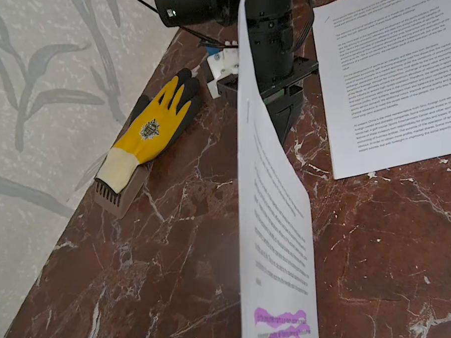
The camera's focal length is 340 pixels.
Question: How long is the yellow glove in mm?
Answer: 232

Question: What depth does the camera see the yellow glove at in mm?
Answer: 595

